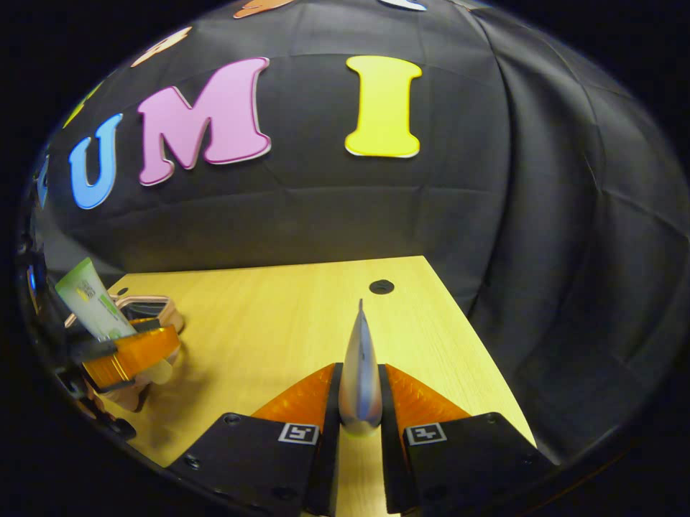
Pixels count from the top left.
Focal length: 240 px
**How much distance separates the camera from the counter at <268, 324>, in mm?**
Depth: 405mm.

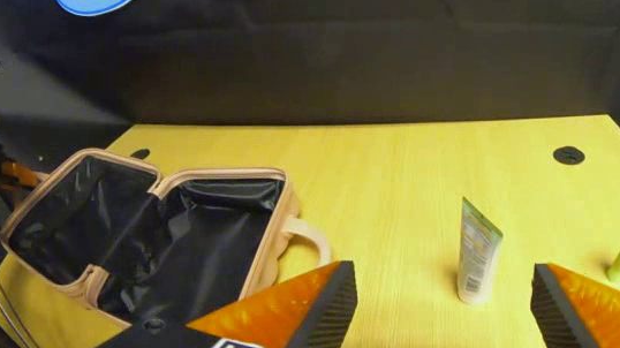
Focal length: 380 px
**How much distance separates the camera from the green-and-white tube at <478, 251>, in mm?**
Depth: 309mm.

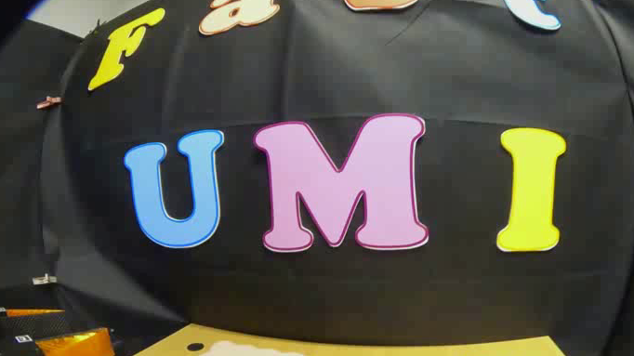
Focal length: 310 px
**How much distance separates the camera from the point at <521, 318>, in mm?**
Depth: 518mm.

